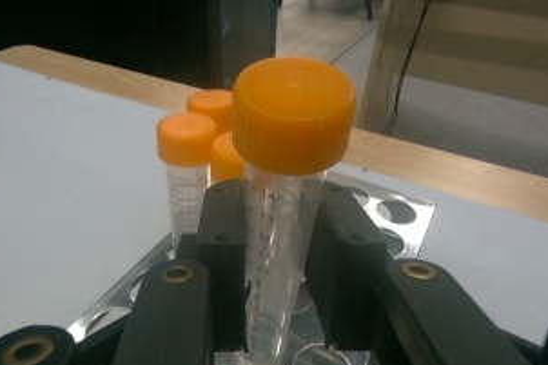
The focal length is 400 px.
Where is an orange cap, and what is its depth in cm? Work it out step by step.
Location: (293, 93)
Opposite edges: (234, 116), (352, 116)
Size in the image = 352 − 234 = 118 px
Actual size ≈ 1.9 cm
Distance from the camera = focal length × actual size / size in the image = 400 × 1.9 / 118 = 6.4 cm
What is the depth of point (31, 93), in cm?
45.4
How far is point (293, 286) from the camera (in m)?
0.095
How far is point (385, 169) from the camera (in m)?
0.375
